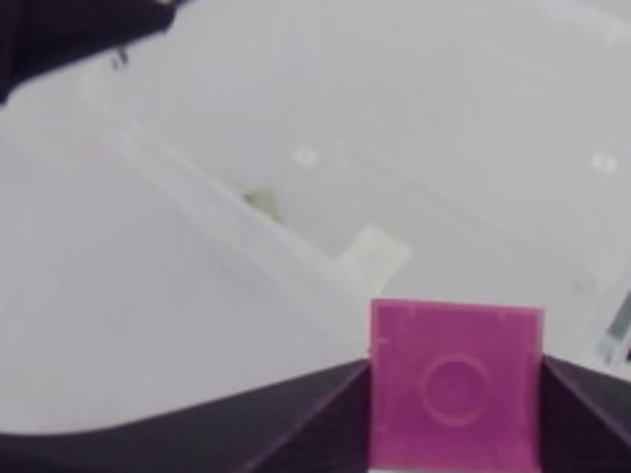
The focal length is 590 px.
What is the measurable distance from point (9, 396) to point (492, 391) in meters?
0.41

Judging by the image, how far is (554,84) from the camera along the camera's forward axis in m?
0.29

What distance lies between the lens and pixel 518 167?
343 millimetres

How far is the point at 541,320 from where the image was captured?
9.3 cm

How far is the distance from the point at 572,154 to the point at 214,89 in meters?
0.22

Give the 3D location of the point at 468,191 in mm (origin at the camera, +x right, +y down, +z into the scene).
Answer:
(104, -31, 393)

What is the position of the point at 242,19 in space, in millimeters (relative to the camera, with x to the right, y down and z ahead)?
(-49, -130, 343)

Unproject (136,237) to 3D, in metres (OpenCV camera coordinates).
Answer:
(-0.143, 0.002, 0.454)

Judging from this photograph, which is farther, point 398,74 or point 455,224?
point 455,224

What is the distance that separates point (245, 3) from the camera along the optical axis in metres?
0.34

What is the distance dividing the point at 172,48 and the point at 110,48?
0.389 feet

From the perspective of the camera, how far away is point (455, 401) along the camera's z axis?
9.6cm

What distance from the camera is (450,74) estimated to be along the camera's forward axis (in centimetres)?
33.5

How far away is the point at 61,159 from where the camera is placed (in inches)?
20.84

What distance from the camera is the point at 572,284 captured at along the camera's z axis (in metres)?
0.36

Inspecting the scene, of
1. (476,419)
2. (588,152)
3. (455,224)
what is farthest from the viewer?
(455,224)

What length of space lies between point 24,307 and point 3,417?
0.298 ft

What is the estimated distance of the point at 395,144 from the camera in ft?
1.35

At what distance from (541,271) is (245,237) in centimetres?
22.9

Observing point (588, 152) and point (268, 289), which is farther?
point (268, 289)

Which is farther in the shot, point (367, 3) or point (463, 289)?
point (463, 289)

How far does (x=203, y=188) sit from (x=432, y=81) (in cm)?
18.5

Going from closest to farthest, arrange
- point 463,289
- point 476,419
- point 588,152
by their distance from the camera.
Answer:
point 476,419
point 588,152
point 463,289
